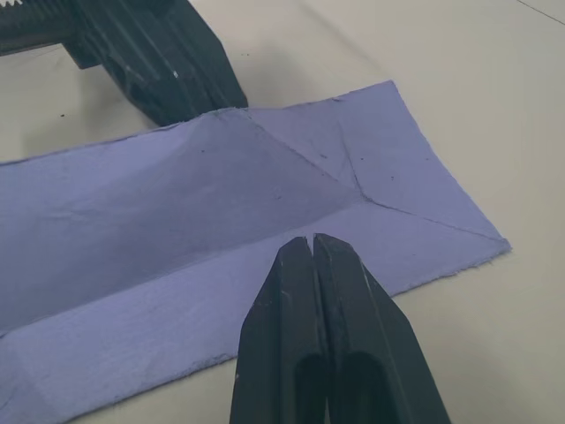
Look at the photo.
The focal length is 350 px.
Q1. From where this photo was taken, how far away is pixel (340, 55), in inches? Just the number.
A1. 6.5

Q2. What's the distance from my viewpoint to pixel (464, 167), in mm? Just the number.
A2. 122

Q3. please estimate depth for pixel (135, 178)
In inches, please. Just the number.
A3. 4.2

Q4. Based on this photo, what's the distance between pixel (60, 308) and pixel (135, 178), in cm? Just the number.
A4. 4.2

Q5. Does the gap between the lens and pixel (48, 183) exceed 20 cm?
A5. No

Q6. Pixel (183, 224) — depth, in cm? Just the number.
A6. 10.3

